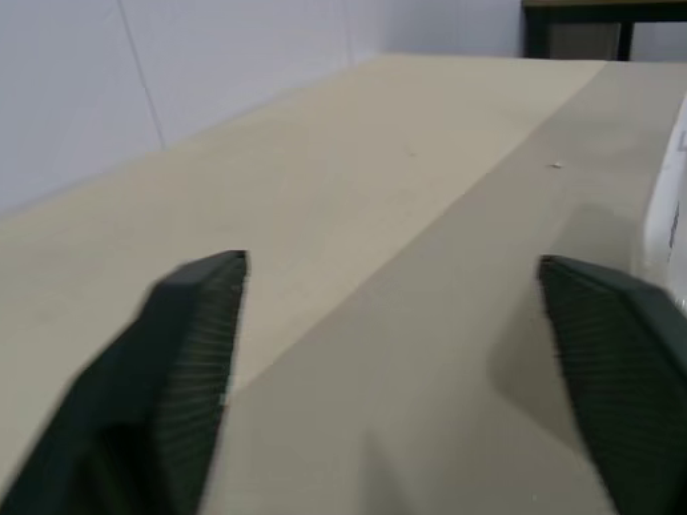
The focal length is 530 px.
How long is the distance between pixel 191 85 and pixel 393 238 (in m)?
0.363

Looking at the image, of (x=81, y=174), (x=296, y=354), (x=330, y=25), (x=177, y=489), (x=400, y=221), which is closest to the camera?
(x=177, y=489)

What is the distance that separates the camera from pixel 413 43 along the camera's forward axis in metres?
0.887

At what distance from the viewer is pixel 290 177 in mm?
487

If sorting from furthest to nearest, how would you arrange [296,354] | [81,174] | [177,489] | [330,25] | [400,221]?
[330,25], [81,174], [400,221], [296,354], [177,489]

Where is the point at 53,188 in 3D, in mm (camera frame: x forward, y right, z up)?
(517, -284, 68)

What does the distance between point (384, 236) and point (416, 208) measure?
46 mm

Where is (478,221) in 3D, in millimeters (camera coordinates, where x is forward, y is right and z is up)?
(372, 96, 26)

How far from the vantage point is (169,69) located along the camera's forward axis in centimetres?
57.3

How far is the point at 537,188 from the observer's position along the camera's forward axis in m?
0.403

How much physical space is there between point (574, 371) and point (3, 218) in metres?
0.530

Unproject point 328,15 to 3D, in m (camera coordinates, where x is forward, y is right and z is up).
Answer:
(0.738, -0.022, 0.348)

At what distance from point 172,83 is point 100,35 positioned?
0.297ft

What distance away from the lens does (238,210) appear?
0.440 metres

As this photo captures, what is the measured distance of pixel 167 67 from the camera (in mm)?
570

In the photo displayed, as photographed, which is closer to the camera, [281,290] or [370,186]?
[281,290]

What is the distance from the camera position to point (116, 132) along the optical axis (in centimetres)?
54.8

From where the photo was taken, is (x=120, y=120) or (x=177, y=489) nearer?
(x=177, y=489)

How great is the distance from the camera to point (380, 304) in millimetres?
305

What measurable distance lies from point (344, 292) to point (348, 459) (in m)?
0.124

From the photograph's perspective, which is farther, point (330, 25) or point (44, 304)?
point (330, 25)

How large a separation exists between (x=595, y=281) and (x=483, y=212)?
1.018 ft

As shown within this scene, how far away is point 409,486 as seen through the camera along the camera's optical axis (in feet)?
0.650
